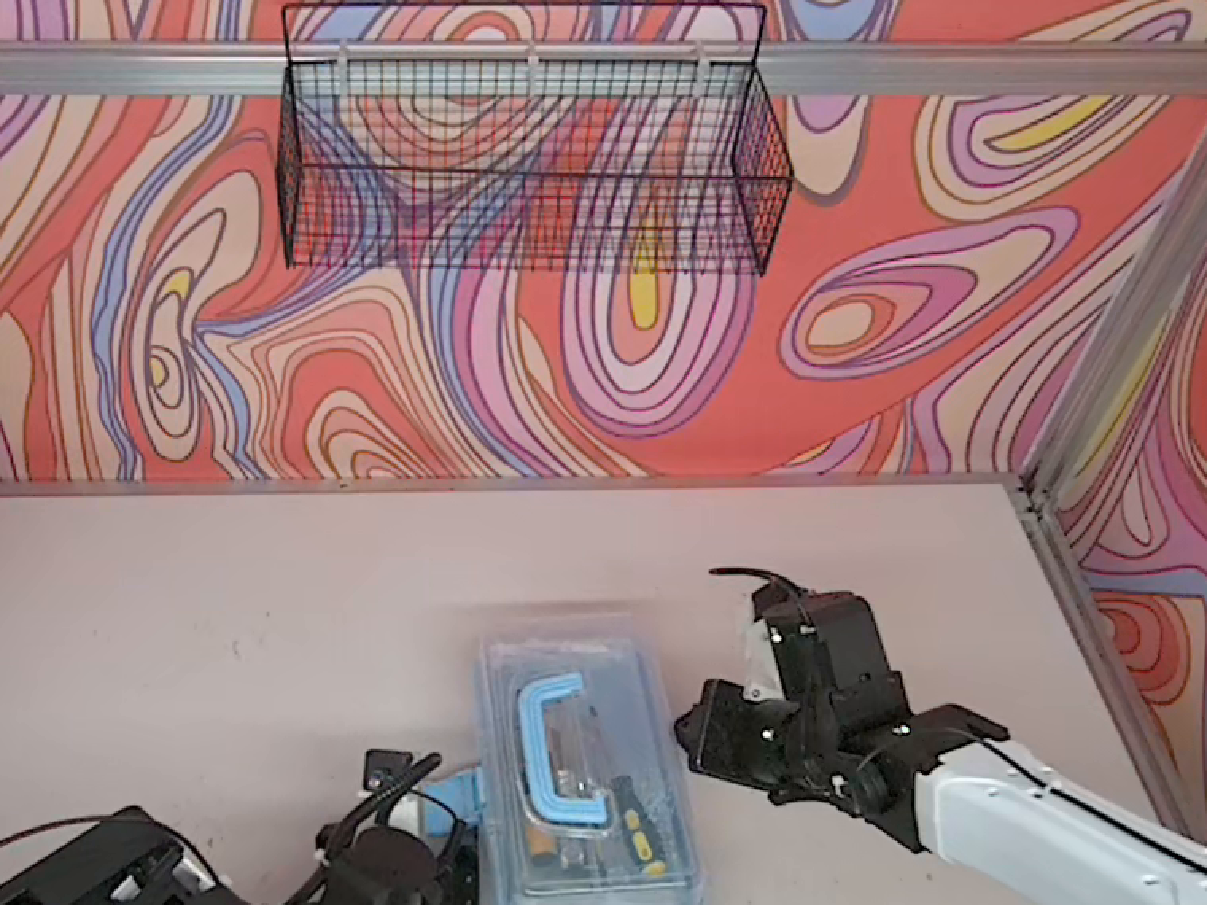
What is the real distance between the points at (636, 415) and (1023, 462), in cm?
43.8
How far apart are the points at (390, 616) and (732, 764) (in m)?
0.404
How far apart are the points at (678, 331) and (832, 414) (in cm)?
20.5
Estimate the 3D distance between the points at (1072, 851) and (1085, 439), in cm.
81.7
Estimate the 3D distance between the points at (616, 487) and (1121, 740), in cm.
53.8
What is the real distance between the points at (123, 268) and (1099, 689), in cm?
99.0
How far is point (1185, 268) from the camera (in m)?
1.058
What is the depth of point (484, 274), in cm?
110.7
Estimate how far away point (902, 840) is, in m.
0.655
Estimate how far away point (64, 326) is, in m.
1.128
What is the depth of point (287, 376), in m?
1.180
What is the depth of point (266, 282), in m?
1.104
